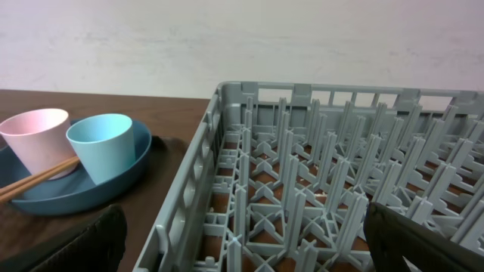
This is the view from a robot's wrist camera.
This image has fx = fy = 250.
- How much farther forward along the gripper's axis is the light blue cup than the fingertips in cm? No need to be exact. Answer in a sentence.
- Projected onto the approach axis, the distance from the fingertips to the light blue cup comes to 19 cm.
- How far is it from the fingertips to the pegged grey rack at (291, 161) in cm? No need to be exact. Answer in a sentence.
- Measured at the fingertips, my distance to the pegged grey rack is 18 cm.
- Do I correct left or right to get aligned with the light blue cup? Answer in a sentence.
- In the photo, the light blue cup is found to the left of the gripper.
